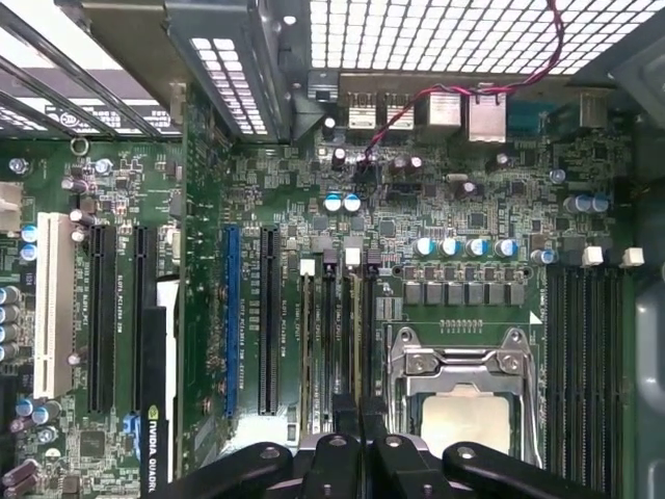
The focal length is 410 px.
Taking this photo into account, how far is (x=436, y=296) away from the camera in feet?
0.662

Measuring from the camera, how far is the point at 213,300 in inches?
6.55

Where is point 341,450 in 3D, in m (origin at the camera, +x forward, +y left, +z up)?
(0.109, -0.003, -0.052)

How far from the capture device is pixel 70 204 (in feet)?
0.658

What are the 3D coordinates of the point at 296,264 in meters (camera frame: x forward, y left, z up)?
(0.205, 0.017, -0.004)

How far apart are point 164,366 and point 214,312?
3.7 centimetres

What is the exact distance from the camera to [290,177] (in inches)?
8.12

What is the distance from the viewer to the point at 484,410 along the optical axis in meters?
0.199

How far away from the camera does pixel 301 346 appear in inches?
7.96

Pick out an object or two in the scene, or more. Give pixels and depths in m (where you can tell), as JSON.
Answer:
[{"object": "CPU socket", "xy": [462, 399], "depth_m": 0.199}, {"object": "perforated metal grille", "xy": [436, 31], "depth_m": 0.142}, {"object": "red-and-black twisted wire", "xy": [449, 89]}, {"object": "green motherboard", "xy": [313, 208], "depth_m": 0.206}]

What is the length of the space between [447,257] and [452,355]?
0.048 metres

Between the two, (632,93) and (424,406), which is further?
(424,406)

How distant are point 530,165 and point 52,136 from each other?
0.787ft

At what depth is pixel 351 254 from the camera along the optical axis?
0.189 m

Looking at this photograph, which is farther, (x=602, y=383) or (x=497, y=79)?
(x=602, y=383)

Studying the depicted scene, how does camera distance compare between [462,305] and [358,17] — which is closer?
[358,17]

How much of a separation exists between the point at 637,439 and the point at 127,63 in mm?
278

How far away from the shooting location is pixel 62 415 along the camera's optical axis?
0.657ft
